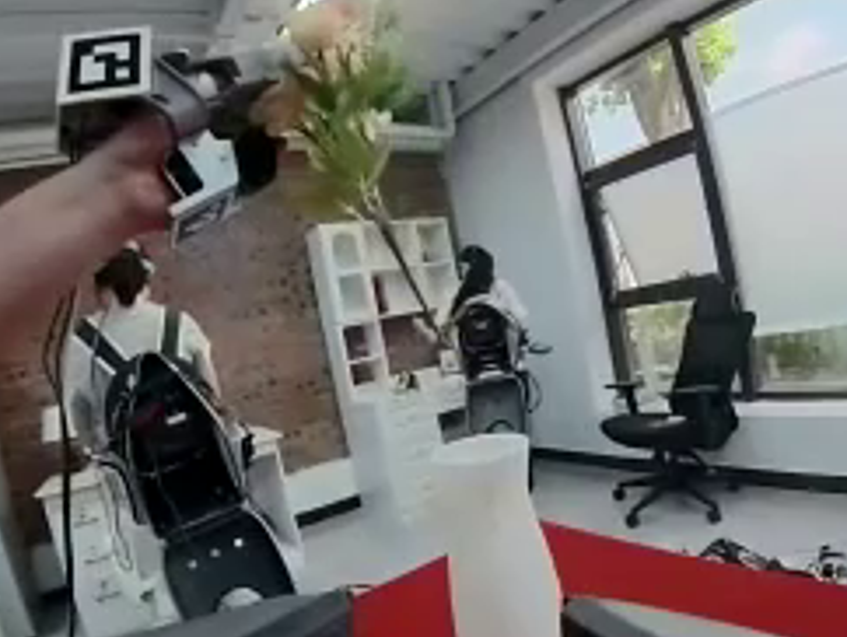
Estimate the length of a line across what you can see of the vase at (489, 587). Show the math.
Physical size ≈ 8.6 cm
Edge pixels: (449, 596), (559, 574)
Size in the image = √((559 - 449)² + (596 - 574)²) = 112 px
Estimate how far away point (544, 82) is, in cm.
334.5
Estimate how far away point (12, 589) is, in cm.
193.9
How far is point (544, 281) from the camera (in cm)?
362.3
